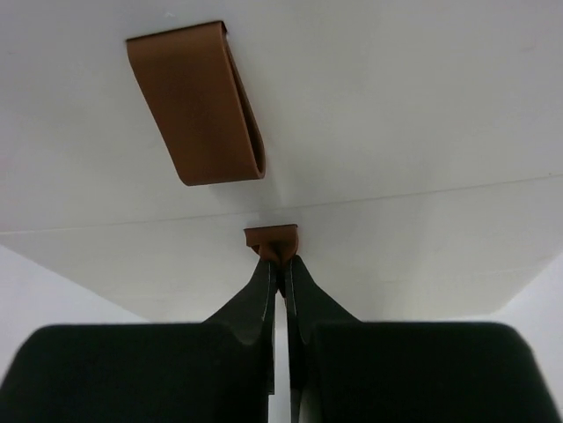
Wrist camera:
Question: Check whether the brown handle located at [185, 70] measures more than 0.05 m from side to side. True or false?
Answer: false

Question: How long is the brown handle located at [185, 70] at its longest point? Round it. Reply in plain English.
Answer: The longest visible dimension of the brown handle located at [185, 70] is 0.04 m.

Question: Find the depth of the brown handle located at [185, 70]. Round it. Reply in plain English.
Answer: Seen from the camera, the brown handle located at [185, 70] lies at a depth of 0.07 m.

